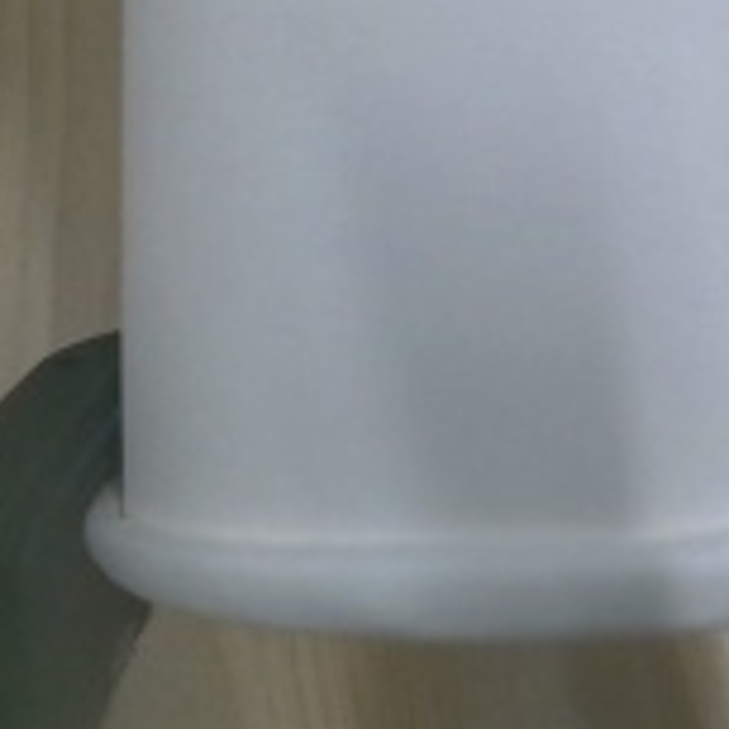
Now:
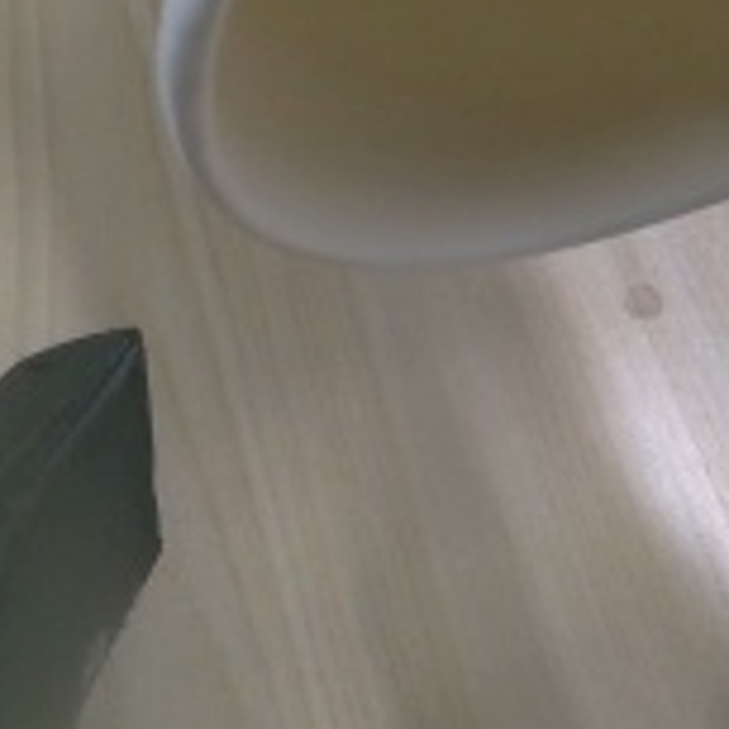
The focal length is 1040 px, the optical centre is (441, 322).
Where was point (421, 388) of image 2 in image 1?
hidden
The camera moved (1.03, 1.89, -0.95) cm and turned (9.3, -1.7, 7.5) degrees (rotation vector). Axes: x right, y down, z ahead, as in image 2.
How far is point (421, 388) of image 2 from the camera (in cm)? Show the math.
Match in image 1: hidden, so can't triangulate
Depth by eye: about 15.5 cm
